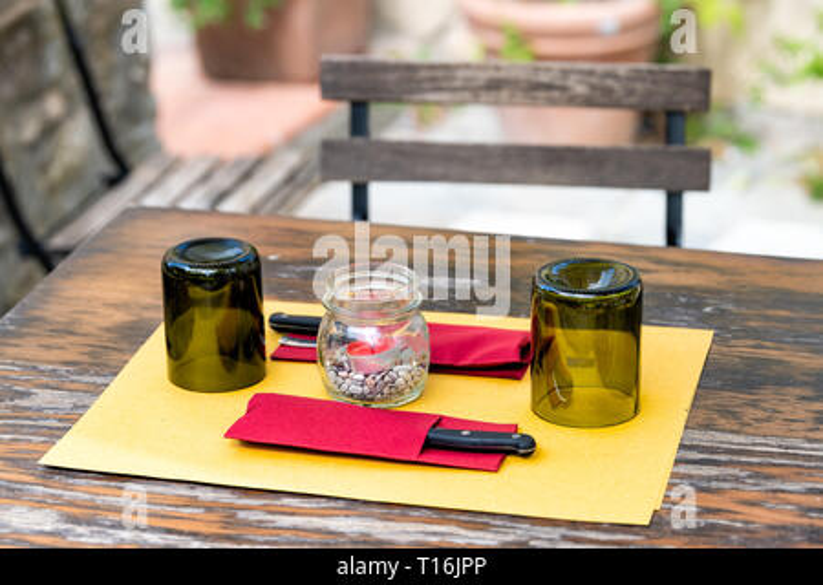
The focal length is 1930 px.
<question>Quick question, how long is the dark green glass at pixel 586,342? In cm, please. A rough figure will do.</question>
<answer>Around 11cm</answer>
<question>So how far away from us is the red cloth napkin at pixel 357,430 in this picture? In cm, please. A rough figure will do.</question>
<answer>Around 127cm</answer>
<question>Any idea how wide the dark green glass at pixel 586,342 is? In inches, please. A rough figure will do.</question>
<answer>Around 3in</answer>
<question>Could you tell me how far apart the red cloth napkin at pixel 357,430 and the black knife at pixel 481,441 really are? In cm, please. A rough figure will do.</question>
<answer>Around 8cm</answer>
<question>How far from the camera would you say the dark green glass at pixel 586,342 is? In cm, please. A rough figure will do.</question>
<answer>Around 127cm</answer>
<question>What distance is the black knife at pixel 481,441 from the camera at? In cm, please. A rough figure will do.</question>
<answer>Around 125cm</answer>
